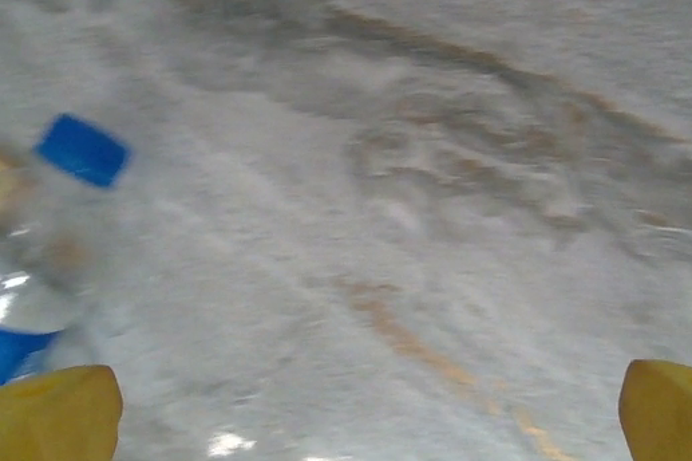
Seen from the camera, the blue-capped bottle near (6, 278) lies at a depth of 21cm.
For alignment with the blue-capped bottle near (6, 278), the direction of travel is left.
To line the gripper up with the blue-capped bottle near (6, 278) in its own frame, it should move 15cm to the left and 5cm down.
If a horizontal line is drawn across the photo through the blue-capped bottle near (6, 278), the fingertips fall below it.
